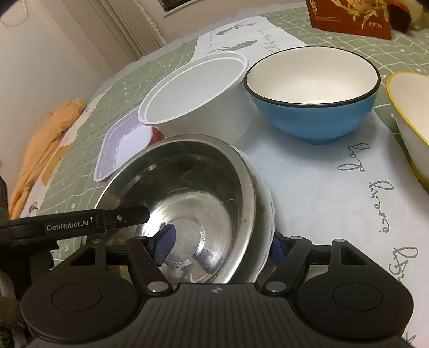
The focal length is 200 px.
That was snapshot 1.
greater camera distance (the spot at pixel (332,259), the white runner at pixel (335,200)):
white runner at pixel (335,200)
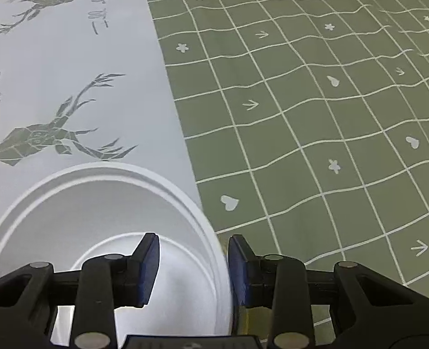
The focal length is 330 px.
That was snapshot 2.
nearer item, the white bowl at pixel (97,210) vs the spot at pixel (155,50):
white bowl at pixel (97,210)
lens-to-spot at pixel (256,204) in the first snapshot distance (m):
0.107
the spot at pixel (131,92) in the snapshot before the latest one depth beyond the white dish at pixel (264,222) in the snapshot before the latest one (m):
0.494
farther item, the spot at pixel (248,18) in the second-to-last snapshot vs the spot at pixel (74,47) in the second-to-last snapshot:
spot at pixel (74,47) in the second-to-last snapshot
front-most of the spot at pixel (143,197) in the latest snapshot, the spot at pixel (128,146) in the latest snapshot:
spot at pixel (143,197) in the latest snapshot
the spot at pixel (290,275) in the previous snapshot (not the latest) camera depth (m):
0.061
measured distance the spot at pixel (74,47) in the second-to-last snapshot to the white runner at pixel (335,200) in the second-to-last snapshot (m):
1.960
